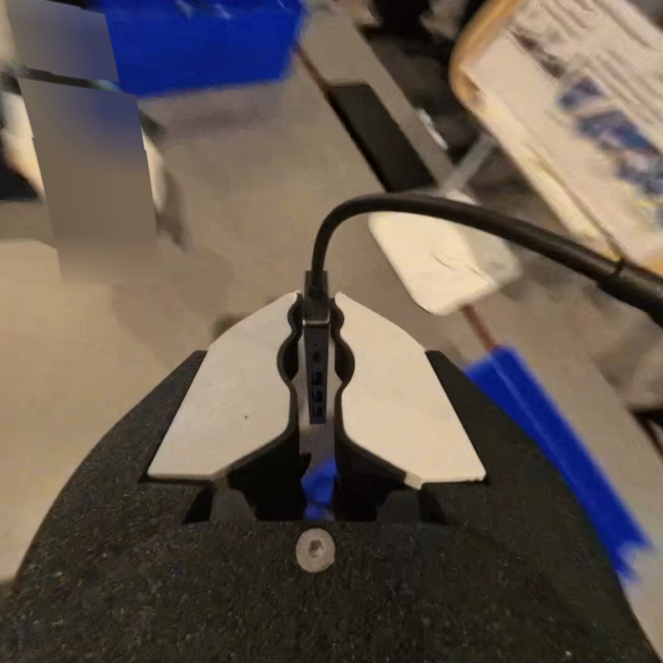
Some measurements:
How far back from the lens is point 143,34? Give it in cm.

Approximately 35 cm.

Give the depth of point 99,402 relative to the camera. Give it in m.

Approximately 0.28 m.

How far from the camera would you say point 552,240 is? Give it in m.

Approximately 0.07 m.

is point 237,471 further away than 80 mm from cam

No.

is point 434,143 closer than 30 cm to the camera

No.

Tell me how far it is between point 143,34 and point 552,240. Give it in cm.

Approximately 49 cm.

